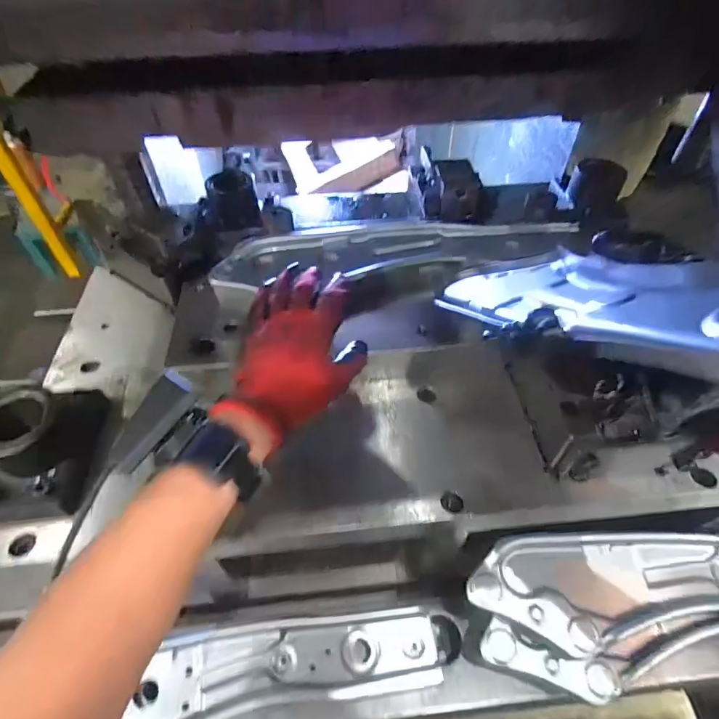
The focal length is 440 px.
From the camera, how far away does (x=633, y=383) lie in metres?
0.23

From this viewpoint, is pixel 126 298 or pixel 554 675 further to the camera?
pixel 126 298

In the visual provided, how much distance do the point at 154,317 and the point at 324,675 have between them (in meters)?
0.46

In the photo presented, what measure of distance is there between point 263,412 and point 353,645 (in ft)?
1.08

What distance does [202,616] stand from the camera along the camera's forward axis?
508 millimetres

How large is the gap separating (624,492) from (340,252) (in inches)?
15.65

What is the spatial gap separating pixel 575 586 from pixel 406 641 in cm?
19.9

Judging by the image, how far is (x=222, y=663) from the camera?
477 millimetres

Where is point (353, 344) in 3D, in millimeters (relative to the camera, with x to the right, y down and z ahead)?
(-6, -14, 427)

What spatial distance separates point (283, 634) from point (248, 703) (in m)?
0.07

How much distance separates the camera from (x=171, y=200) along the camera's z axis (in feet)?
2.93

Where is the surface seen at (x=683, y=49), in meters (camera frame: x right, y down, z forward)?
(0.186, -0.179, 0.255)

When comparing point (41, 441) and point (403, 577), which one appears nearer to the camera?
point (41, 441)

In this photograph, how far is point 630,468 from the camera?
430 mm

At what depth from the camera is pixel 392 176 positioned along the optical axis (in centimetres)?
107.6

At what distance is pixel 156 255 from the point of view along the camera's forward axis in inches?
20.77

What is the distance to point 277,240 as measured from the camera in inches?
20.83

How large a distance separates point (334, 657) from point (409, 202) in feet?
2.04

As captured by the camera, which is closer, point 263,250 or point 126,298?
point 263,250

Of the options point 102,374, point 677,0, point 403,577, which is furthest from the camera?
point 403,577

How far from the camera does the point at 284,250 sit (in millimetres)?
525

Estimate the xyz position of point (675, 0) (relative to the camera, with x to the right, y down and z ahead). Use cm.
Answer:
(17.9, -20.3, 25.0)

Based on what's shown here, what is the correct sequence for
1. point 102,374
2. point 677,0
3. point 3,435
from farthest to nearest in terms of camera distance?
point 102,374 > point 3,435 > point 677,0
